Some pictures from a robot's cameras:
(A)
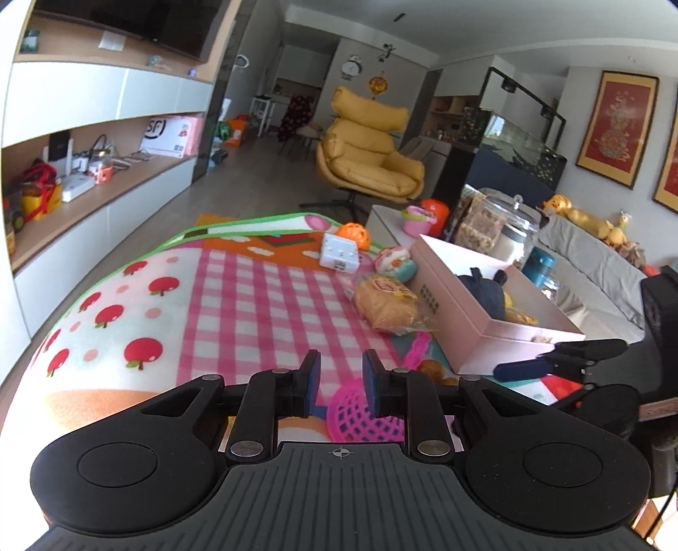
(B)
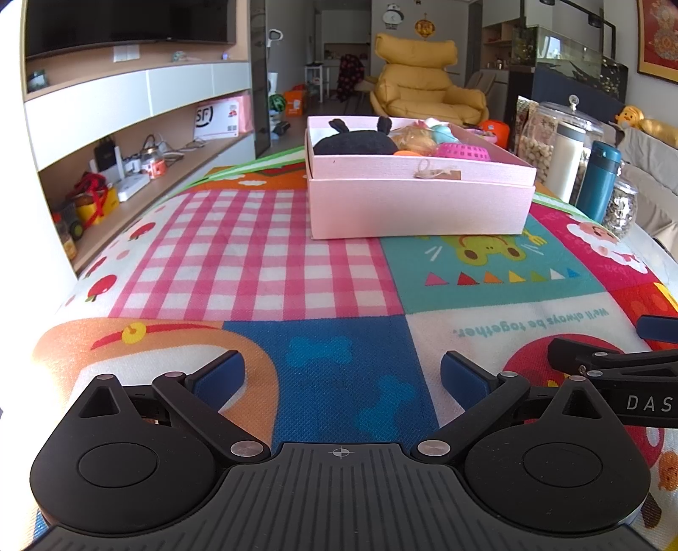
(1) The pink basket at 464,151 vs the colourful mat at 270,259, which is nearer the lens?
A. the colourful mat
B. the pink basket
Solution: A.
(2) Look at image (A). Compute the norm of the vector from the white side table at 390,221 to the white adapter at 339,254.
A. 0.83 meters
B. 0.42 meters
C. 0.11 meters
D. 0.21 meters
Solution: A.
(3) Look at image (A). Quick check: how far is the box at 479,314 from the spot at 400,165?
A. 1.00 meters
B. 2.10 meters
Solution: B.
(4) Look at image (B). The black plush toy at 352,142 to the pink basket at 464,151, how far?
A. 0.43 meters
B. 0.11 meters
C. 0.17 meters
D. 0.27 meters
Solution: B.
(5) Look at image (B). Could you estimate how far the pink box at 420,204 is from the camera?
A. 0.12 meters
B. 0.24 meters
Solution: B.
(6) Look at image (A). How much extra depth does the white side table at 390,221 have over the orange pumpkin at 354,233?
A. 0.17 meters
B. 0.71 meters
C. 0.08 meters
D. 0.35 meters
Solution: B.
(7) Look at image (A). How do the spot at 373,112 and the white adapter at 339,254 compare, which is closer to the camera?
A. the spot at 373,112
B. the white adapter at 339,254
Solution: B.
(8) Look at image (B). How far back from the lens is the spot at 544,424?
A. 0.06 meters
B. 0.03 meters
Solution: A.
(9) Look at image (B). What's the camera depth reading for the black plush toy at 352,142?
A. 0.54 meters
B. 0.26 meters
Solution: B.
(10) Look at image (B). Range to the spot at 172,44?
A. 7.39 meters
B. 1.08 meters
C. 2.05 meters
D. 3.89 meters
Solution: B.
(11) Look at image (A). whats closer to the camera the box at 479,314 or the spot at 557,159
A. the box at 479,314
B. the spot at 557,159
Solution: A.
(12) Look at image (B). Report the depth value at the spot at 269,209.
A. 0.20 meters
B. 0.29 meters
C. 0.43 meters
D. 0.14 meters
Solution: B.
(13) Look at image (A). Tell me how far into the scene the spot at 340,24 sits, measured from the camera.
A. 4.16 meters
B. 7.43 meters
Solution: A.
